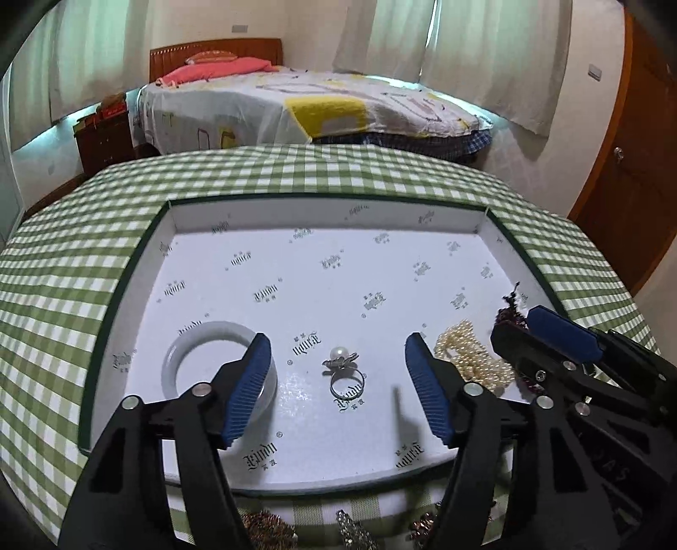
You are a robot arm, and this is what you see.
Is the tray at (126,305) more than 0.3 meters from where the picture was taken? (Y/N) N
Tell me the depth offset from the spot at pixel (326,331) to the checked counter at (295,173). Approx. 0.147 meters
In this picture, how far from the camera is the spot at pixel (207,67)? Approx. 1.299 meters
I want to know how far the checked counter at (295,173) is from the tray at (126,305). Approx. 0.249 meters
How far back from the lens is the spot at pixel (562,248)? Approx. 0.306 meters
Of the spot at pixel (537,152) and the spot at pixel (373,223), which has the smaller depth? The spot at pixel (373,223)
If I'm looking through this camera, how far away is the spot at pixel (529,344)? Approx. 0.102 meters
